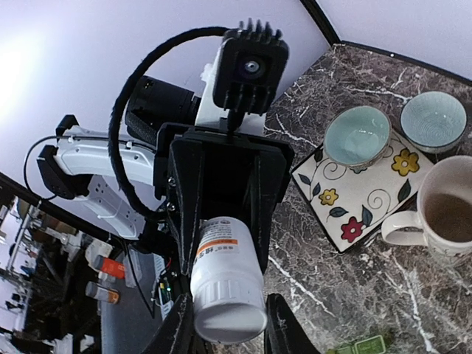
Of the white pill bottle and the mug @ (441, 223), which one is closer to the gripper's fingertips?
The white pill bottle.
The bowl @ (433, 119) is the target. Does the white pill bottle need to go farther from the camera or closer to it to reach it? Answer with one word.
Farther.
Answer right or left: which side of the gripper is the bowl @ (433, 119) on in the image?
Right.
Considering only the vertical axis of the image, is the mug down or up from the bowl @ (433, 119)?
Down.
